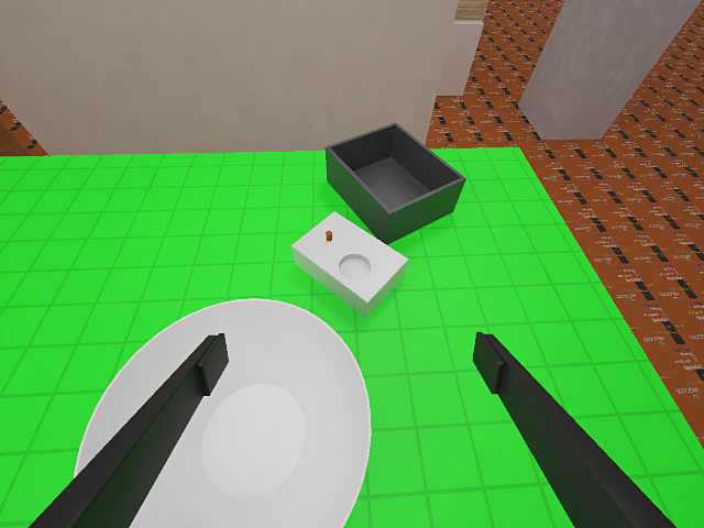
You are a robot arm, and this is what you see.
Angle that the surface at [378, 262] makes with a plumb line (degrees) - 90 degrees
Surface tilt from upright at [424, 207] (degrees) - 0 degrees
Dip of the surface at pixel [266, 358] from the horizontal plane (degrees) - 52 degrees
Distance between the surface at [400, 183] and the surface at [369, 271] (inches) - 4.7 in
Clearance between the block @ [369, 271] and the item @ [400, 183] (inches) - 0.5 in
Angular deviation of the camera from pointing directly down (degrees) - 36 degrees
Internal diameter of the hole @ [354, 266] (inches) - 0.9 in
